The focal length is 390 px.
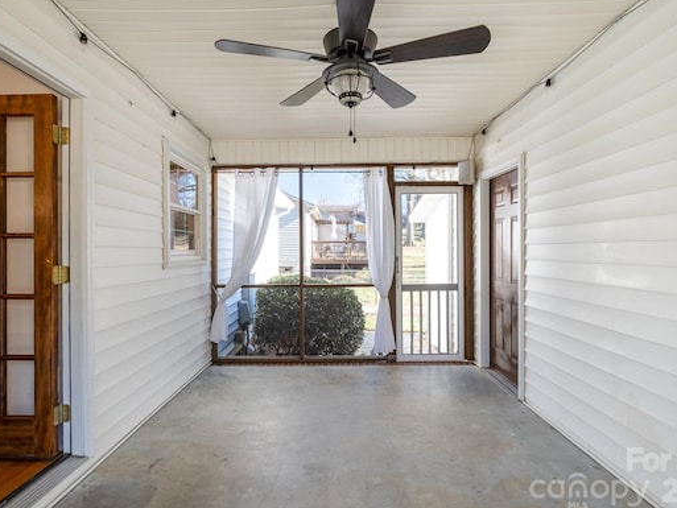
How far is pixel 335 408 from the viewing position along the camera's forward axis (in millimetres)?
3236

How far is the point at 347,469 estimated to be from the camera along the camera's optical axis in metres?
2.36

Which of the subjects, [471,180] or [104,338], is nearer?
[104,338]

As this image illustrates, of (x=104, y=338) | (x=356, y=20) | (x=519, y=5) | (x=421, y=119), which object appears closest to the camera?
(x=356, y=20)

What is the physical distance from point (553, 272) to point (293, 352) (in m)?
2.86

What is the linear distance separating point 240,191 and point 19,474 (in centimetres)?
299

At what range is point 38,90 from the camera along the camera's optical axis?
2460 mm

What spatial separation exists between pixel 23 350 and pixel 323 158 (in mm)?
3144

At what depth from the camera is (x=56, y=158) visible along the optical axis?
2.30 m

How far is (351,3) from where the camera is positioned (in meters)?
1.53

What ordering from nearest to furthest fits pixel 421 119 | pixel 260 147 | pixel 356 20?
1. pixel 356 20
2. pixel 421 119
3. pixel 260 147

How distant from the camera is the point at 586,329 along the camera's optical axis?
8.15ft

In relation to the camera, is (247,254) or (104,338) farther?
(247,254)

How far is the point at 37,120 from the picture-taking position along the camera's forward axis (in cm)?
228

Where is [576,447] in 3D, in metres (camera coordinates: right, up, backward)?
(1.53, -1.25, -2.57)

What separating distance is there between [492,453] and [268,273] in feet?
9.41

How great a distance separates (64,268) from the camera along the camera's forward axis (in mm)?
2299

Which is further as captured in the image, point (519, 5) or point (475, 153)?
point (475, 153)

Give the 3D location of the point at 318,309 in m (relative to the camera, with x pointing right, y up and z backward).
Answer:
(-0.23, -0.63, -4.55)

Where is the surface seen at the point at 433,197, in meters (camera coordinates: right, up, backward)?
(1.09, 0.66, -4.50)

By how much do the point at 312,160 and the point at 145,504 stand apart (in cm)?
340

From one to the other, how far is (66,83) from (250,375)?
2974 millimetres

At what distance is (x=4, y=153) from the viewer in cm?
235
